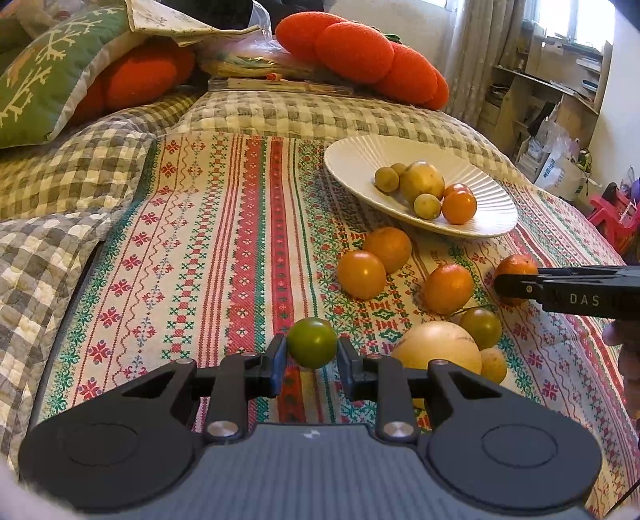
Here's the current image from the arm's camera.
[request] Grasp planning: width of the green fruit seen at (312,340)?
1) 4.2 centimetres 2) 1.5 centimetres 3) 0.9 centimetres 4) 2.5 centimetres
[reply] 4
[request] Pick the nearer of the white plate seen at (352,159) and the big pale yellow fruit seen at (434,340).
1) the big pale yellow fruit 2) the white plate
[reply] 1
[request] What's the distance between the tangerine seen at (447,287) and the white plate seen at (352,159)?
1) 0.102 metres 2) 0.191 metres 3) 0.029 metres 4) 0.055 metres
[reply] 2
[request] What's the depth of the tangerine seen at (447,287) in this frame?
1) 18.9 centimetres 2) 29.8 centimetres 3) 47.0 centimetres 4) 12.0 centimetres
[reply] 1
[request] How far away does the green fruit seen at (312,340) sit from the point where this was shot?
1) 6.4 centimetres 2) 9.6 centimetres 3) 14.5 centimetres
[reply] 3
